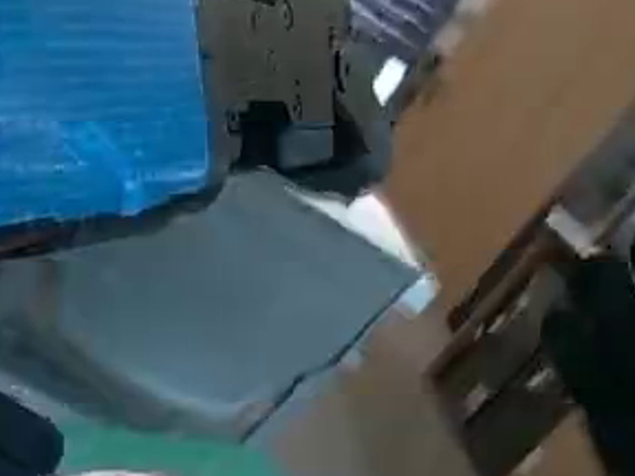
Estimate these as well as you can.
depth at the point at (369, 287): 44.1 in.
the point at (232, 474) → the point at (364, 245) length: 21.1 in.
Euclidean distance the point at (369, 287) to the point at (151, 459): 23.8 in.
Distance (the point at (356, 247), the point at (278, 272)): 4.0 in.
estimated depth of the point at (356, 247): 43.1 in.
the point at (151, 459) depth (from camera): 21.5 in.
